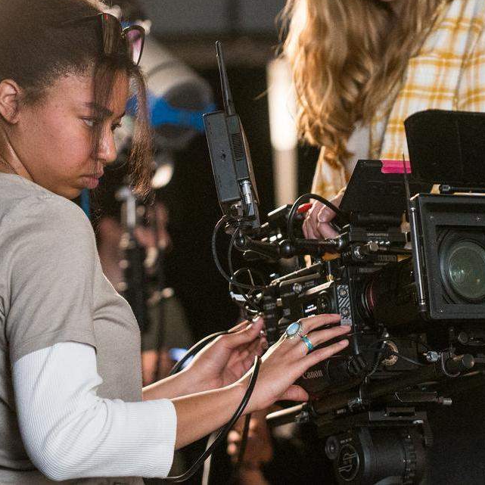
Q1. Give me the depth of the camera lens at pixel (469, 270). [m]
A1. Roughly 1.99 m from the viewpoint.

